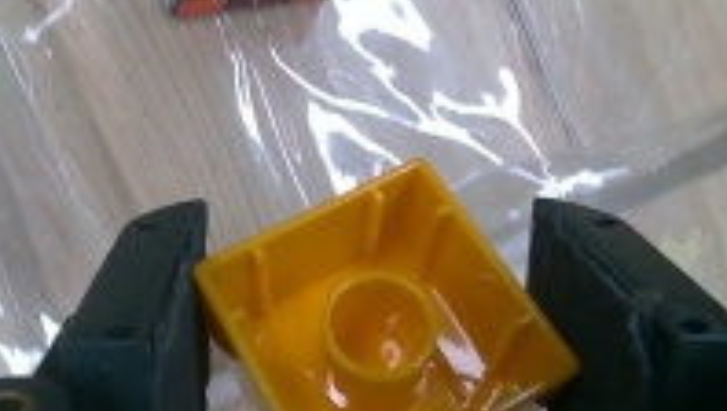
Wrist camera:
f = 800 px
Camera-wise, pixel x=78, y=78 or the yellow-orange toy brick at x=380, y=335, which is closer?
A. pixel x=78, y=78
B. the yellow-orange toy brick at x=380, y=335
B

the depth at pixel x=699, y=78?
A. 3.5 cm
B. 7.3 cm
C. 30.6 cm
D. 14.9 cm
C

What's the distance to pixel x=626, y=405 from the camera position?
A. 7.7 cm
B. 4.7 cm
A

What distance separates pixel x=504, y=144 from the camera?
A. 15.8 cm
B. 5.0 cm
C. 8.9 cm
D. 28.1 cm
D

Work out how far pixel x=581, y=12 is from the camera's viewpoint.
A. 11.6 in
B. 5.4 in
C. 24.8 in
A

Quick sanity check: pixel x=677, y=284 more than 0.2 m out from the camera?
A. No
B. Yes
A

